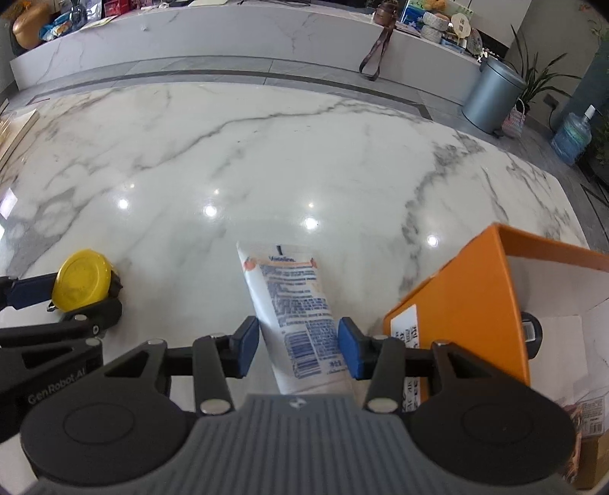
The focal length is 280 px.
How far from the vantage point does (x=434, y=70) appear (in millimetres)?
1177

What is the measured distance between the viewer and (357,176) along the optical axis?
0.259 metres

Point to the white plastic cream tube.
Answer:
(293, 305)

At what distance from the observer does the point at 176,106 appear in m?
0.286

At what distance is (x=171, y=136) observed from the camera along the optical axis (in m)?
0.257

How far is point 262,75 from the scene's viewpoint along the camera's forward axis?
1.119 m

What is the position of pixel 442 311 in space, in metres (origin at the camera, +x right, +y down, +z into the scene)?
(0.066, 0.025, 0.119)

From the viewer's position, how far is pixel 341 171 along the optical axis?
0.260 metres

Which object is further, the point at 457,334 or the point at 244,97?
the point at 244,97

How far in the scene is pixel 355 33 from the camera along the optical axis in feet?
3.525

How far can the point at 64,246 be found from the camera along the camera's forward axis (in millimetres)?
182

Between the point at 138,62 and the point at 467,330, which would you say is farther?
the point at 138,62

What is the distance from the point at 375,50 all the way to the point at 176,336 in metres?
1.538

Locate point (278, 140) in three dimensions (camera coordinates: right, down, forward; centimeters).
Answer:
(-2.1, -11.7, 27.0)

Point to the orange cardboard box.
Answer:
(463,301)

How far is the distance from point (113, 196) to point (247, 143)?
0.137 m

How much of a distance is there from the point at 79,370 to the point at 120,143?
0.253 metres

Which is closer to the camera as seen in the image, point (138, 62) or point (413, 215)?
point (413, 215)

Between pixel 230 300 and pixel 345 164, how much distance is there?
0.169m
